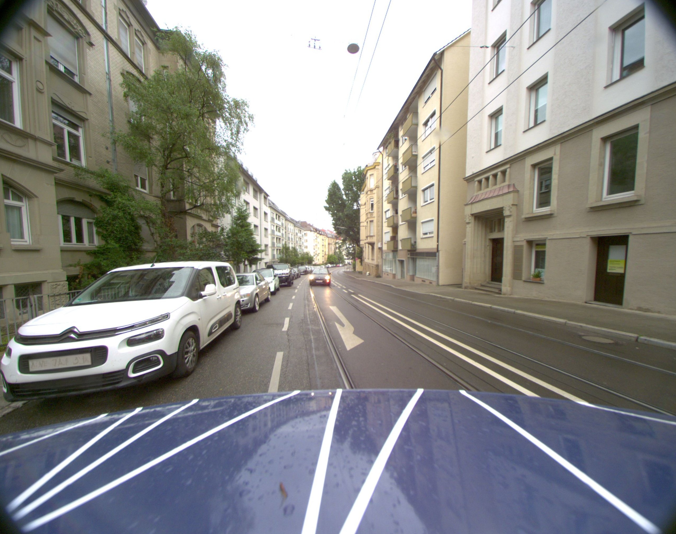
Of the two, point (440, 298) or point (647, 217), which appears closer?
point (647, 217)

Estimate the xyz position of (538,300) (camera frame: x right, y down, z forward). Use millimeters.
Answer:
(8186, 1390, 9705)

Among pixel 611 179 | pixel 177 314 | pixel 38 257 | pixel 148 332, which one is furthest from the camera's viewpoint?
pixel 611 179

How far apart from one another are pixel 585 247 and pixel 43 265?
17.5 metres

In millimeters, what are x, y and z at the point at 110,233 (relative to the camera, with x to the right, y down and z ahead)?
(-10576, -1565, 11287)

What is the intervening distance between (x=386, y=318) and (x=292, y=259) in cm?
4734

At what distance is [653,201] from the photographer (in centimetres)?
652

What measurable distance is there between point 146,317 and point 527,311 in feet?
32.6

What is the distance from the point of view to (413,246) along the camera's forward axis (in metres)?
21.0

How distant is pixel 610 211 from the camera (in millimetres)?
7396

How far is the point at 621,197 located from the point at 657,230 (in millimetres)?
2662

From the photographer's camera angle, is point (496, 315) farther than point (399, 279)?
No

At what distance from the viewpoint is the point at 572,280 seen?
8.43 metres

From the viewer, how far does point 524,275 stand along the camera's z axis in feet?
33.6

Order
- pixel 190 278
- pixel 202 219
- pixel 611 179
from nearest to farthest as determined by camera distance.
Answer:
pixel 190 278 < pixel 611 179 < pixel 202 219

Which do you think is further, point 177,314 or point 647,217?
point 647,217

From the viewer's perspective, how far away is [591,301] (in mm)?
8017

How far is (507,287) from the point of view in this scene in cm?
1099

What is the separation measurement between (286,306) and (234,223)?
2166 centimetres

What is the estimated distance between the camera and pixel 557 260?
29.3 ft

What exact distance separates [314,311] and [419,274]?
14.4 m

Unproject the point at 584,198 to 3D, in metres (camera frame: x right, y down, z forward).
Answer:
(8.41, -2.32, 8.11)

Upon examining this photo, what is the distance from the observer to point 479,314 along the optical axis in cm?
809
